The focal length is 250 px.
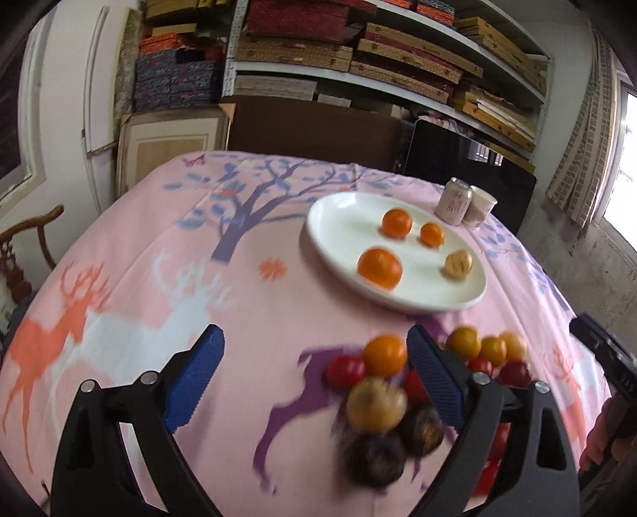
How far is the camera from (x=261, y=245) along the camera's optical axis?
293 millimetres

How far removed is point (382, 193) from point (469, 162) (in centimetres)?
93.0

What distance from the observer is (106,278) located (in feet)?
0.616

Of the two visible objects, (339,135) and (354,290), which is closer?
(354,290)

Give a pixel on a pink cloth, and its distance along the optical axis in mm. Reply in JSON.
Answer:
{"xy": [167, 223], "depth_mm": 287}

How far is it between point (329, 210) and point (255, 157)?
30.9 cm

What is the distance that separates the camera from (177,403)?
0.063 m

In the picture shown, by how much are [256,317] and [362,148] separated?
1.105 metres

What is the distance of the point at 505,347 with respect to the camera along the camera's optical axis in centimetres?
18.4

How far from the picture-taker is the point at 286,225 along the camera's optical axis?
332 millimetres

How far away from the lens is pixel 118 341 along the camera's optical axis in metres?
0.147

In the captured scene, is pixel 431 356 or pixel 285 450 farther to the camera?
pixel 285 450

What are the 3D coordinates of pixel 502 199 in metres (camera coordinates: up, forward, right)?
(0.382, 1.124, 1.133)

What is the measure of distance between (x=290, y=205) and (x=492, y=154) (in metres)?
1.280

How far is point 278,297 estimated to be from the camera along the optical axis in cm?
23.4

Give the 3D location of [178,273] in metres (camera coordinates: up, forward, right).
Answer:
(-0.012, 0.228, -0.143)

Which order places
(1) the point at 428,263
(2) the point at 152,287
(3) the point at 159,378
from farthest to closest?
(1) the point at 428,263
(2) the point at 152,287
(3) the point at 159,378

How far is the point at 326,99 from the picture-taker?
39.47 inches
